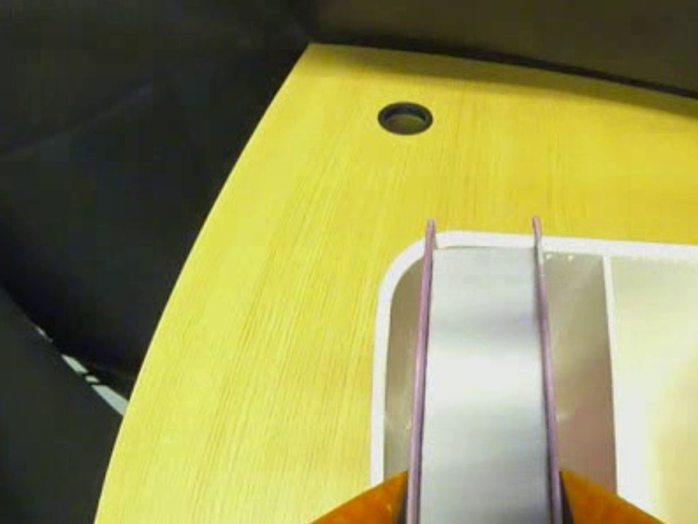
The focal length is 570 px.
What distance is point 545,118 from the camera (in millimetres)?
527

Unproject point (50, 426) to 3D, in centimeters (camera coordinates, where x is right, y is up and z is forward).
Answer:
(-30.9, -18.2, 48.5)

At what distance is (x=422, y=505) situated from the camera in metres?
0.119

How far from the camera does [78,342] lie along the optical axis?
2.094ft

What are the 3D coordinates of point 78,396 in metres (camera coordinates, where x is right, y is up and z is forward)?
(-0.292, -0.156, 0.529)

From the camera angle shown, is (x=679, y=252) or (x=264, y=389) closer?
(x=679, y=252)

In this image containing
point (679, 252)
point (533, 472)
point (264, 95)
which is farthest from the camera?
point (264, 95)

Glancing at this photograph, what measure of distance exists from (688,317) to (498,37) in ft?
1.283

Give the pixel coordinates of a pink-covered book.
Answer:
(480, 391)

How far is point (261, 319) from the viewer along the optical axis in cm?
38.2

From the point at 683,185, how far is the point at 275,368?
16.46 inches

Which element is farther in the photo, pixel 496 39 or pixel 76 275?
pixel 76 275

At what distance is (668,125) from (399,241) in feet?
1.177

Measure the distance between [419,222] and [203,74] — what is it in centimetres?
28.9

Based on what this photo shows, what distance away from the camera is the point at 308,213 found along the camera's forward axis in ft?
1.449

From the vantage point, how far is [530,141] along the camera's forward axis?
50.2 cm

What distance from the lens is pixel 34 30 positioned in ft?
1.316

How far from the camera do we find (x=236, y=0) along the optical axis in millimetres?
488
